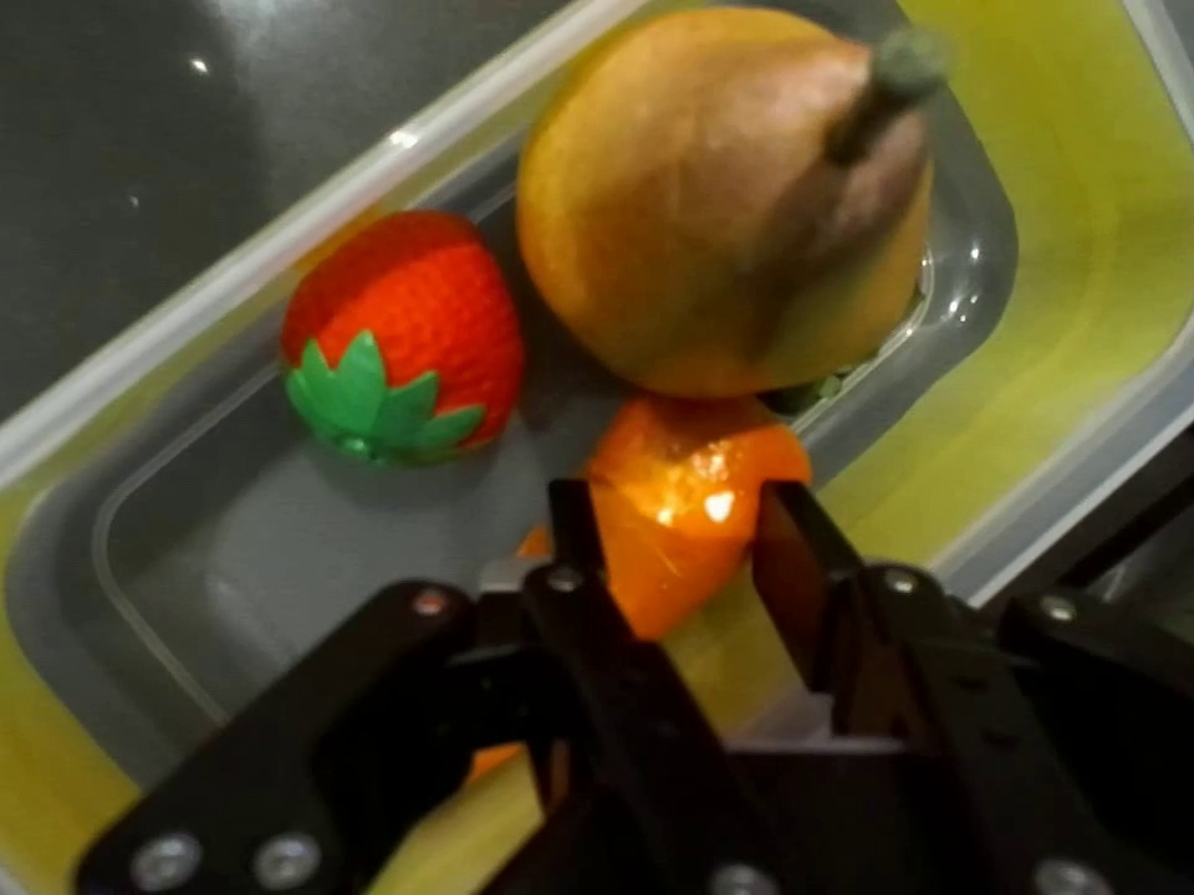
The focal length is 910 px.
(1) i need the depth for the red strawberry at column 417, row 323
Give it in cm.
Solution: 15 cm
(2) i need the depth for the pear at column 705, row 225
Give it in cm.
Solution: 13 cm
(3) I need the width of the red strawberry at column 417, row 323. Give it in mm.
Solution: 42 mm
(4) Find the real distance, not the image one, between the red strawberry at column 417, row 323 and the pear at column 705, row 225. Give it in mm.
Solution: 49 mm
